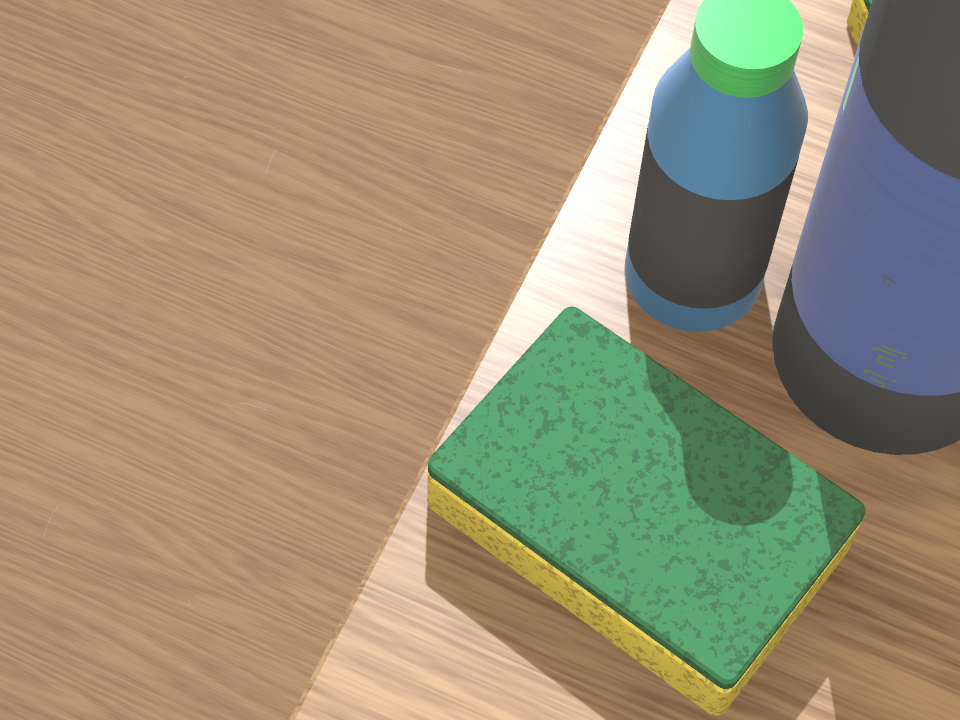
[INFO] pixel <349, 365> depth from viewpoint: 172 centimeters
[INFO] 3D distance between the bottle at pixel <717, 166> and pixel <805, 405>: 10 centimeters
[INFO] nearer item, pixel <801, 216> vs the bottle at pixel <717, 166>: the bottle at pixel <717, 166>
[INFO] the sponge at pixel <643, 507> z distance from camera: 62 centimeters
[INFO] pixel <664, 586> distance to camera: 61 centimeters
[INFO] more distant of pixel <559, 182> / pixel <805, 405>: pixel <559, 182>
